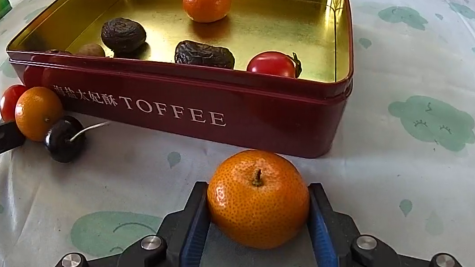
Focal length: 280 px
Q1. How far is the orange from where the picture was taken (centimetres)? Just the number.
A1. 9.5

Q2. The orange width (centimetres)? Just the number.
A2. 4.1

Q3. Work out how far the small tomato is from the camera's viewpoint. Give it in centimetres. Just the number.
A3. 15.3

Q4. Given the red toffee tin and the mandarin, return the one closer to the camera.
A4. red toffee tin

